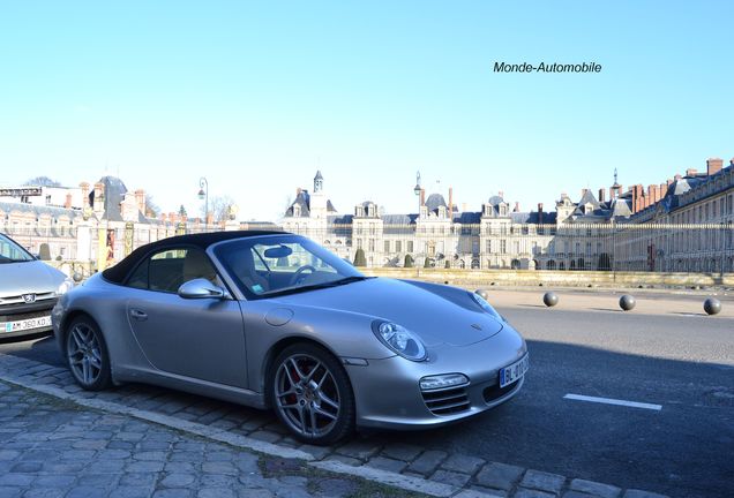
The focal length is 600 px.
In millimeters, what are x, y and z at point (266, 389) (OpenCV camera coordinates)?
(-700, 972, 4133)

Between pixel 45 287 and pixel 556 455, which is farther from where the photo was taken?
pixel 45 287

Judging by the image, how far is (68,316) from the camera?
554 cm

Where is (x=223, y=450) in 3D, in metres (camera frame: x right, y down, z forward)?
(-0.89, 1.25, 3.70)

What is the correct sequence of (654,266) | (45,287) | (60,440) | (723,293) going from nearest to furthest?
(60,440), (45,287), (723,293), (654,266)

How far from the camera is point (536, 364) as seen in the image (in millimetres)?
6508

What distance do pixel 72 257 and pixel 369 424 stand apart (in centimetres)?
3444

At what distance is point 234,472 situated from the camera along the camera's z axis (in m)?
3.35

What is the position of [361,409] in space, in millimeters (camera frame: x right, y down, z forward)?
(-32, 999, 3697)

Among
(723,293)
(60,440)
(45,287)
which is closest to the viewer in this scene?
(60,440)

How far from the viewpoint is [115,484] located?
10.4 feet

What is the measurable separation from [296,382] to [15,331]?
5.29 m

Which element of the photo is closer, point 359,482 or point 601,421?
point 359,482

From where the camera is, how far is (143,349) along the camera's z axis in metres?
4.89

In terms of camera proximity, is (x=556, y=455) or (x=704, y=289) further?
(x=704, y=289)

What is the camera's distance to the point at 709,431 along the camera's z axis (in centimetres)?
413

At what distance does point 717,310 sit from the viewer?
42.0ft

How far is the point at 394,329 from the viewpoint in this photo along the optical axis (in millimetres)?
3812

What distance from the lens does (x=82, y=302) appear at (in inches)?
212

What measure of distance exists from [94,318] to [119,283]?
0.38 meters

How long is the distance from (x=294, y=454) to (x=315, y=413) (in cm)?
32

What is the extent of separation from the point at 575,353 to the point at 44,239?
35.4 metres

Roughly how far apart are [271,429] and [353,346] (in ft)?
3.40
